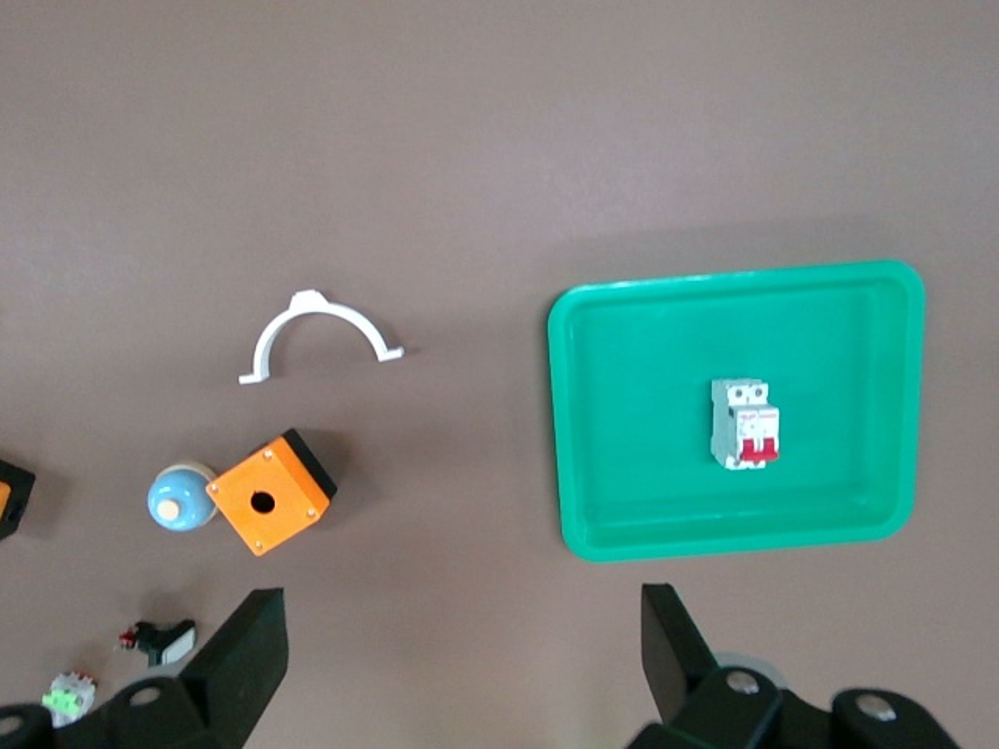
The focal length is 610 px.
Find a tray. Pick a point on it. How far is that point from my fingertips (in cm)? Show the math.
Where the fingertips would meet: at (463, 596), depth: about 16.4 cm
Tray: at (831, 334), depth: about 55.7 cm
Forward = object depth - fingertip depth = 55.7 - 16.4 = 39.3 cm
Right of the fingertips: about 31.5 cm
Down from the fingertips: about -9.9 cm
Straight-line distance = sqrt(forward^2 + right^2 + down^2) = sqrt(39.3^2 + 31.5^2 + (-9.9)^2) = 51.3 cm
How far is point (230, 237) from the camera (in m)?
0.542
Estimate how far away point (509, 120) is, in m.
0.521
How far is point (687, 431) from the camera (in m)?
0.577
